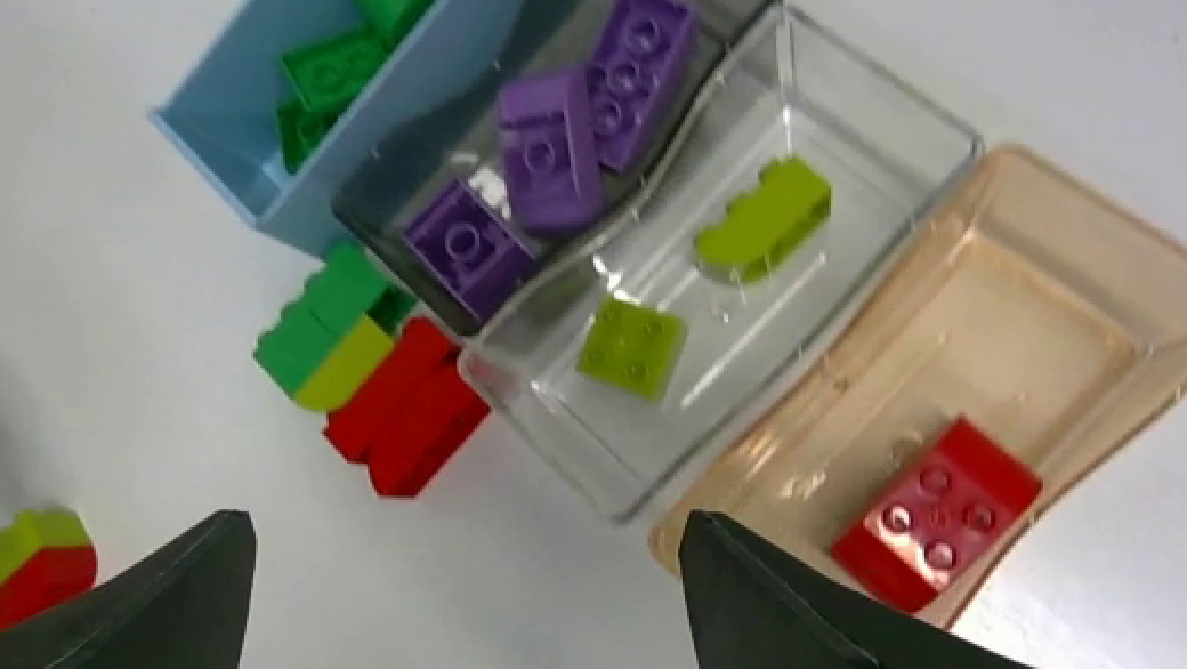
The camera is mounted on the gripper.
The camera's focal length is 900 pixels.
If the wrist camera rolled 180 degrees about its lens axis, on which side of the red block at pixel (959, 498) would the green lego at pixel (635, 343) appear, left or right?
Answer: Right.
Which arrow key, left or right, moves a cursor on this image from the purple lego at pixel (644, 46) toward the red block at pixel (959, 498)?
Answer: Right.
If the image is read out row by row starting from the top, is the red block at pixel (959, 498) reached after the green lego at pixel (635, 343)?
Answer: Yes.
